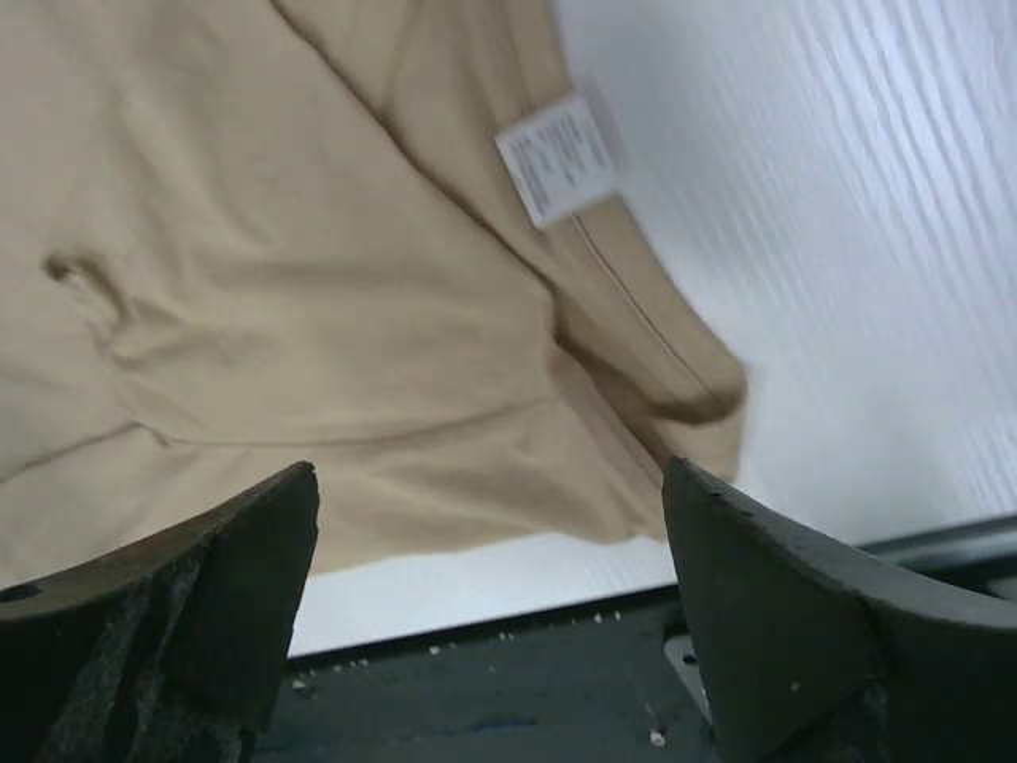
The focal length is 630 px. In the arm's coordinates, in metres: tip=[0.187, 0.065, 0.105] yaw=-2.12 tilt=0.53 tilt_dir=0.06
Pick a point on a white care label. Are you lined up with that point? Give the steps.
White care label: pixel (556, 158)
Spot straight below the gripper: (572, 342)
Error right in the image ≈ -0.009 m
Error up in the image ≈ 0.063 m
Image right, in the arm's axes = (cos(yaw), sin(yaw)) = (cos(-2.12), sin(-2.12)) = (-0.522, -0.853)
Image up, in the arm's axes = (-sin(yaw), cos(yaw)) = (0.853, -0.522)
Move = error right × image right + error up × image up = -0.009 × (-0.522, -0.853) + 0.063 × (0.853, -0.522) = (0.058, -0.025) m
Target = tip + move = (0.187, 0.065) + (0.058, -0.025) = (0.245, 0.040) m
Length of the move = √(0.058² + (-0.025)²) = 0.063 m
Lined up (within 0.02 m)? 0.063 ≥ 0.02, so no
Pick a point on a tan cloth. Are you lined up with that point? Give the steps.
Tan cloth: pixel (312, 274)
Spot straight below the gripper: (572, 342)
Error right in the image ≈ -0.104 m
Error up in the image ≈ 0.016 m
Image right, in the arm's axes = (cos(yaw), sin(yaw)) = (cos(-2.12), sin(-2.12)) = (-0.522, -0.853)
Image up, in the arm's axes = (-sin(yaw), cos(yaw)) = (0.853, -0.522)
Move = error right × image right + error up × image up = -0.104 × (-0.522, -0.853) + 0.016 × (0.853, -0.522) = (0.068, 0.080) m
Target = tip + move = (0.187, 0.065) + (0.068, 0.080) = (0.255, 0.145) m
Length of the move = √(0.068² + 0.080²) = 0.105 m
Lined up (within 0.02 m)? 0.105 ≥ 0.02, so no
